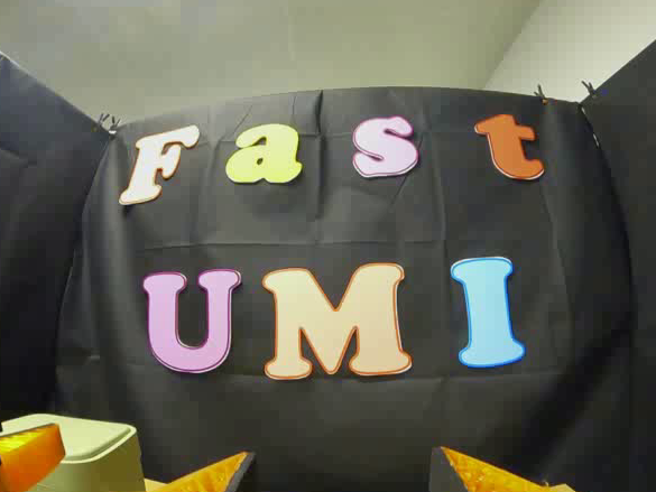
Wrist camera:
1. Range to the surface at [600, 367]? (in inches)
27.8
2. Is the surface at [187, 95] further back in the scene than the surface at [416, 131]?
yes
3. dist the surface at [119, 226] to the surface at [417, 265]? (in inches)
35.4
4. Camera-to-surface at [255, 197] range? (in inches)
41.3
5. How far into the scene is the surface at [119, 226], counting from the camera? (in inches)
40.9
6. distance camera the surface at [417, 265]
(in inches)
35.2
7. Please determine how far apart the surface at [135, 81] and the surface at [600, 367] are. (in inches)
120.0
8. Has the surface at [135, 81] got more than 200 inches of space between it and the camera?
no
